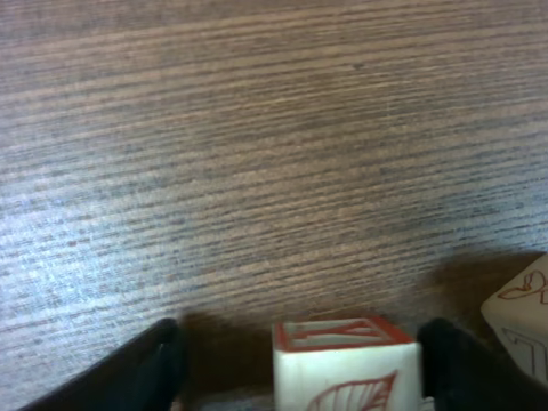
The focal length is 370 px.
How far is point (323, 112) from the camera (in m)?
0.11
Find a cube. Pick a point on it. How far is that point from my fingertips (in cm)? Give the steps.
Where the fingertips would meet: at (303, 337), depth ≈ 9.5 cm
Cube: at (346, 360), depth ≈ 8.0 cm
Forward = object depth - fingertip depth = 8.0 - 9.5 = -1.5 cm
Right of the fingertips ≈ 0.9 cm
Down from the fingertips ≈ -0.1 cm
Distance = sqrt(forward^2 + right^2 + down^2) = sqrt((-1.5)^2 + 0.9^2 + (-0.1)^2) = 1.8 cm
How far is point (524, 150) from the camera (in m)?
0.12
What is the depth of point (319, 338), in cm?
8.9
